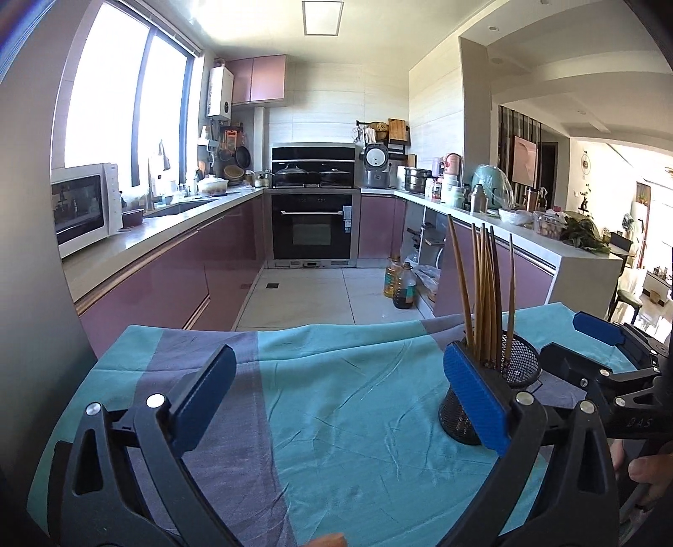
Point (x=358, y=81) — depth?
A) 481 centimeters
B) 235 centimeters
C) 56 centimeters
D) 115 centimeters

B)

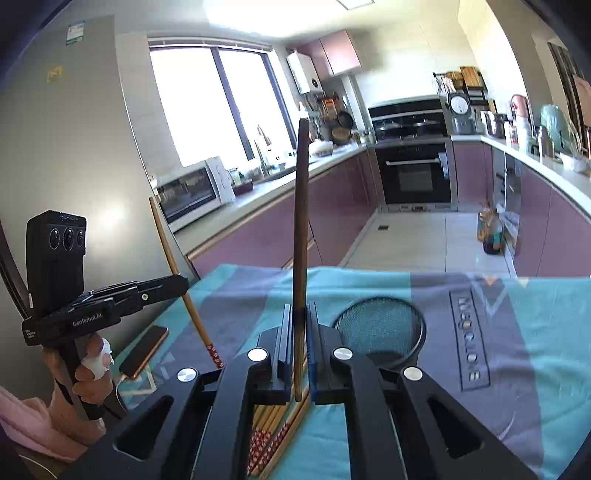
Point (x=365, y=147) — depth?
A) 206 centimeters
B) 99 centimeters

A)

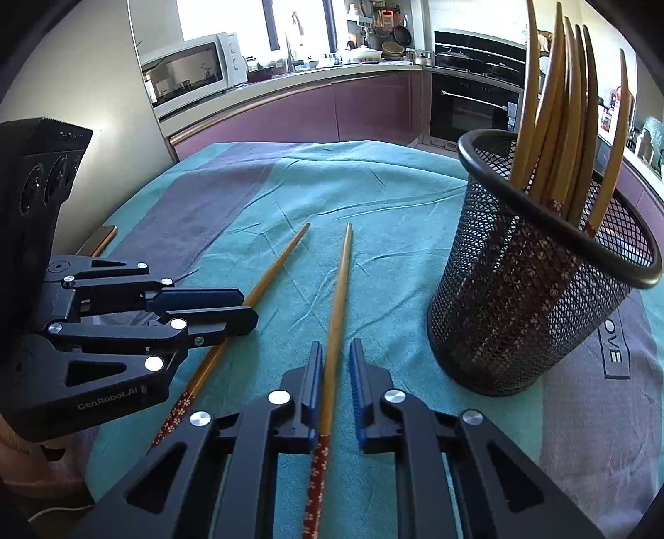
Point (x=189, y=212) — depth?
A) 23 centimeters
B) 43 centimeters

A)

